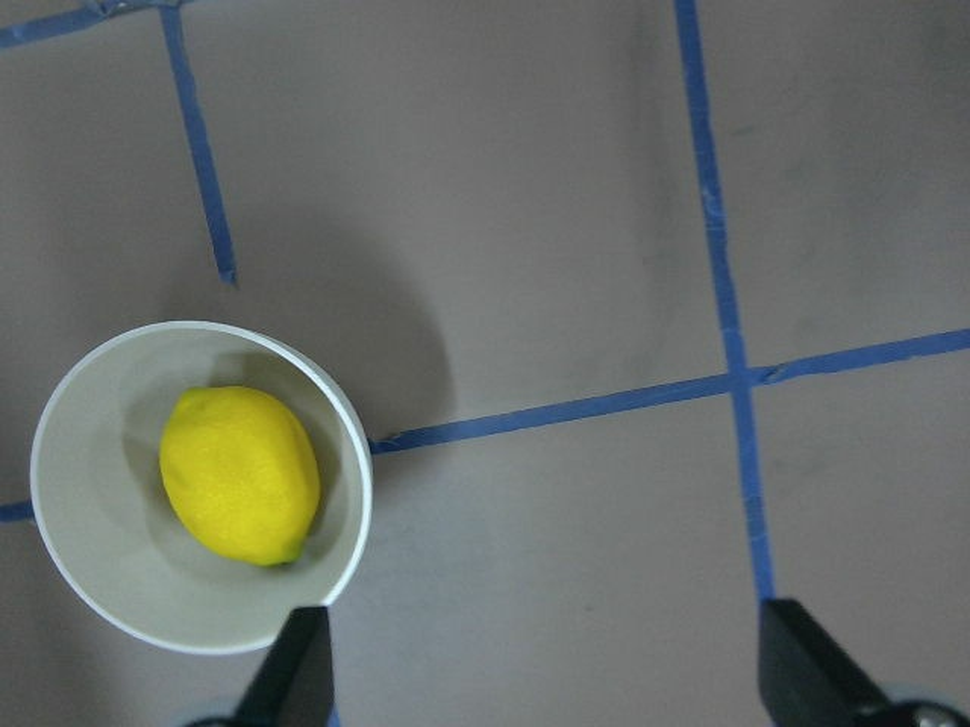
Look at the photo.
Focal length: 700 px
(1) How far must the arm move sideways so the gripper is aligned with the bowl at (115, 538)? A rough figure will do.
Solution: 8 inches to the left.
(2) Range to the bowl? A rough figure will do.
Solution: About 13 inches.
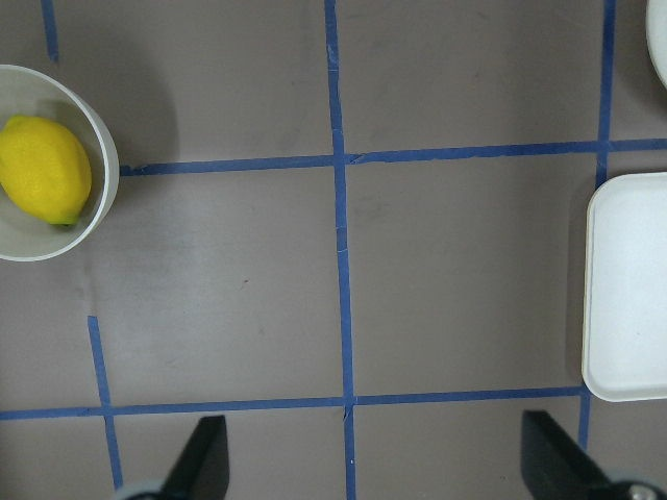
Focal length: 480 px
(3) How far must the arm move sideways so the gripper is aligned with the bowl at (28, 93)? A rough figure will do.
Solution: 11 inches to the left.
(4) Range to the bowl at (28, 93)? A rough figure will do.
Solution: About 16 inches.
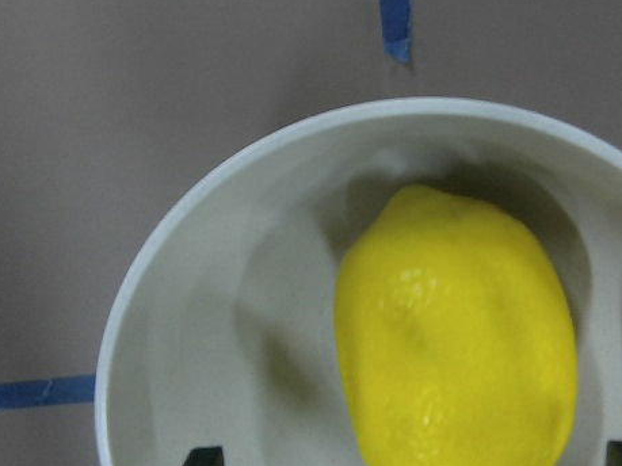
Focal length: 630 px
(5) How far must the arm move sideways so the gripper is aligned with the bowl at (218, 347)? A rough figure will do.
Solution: 2 inches to the left.
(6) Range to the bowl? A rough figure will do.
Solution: About 7 inches.
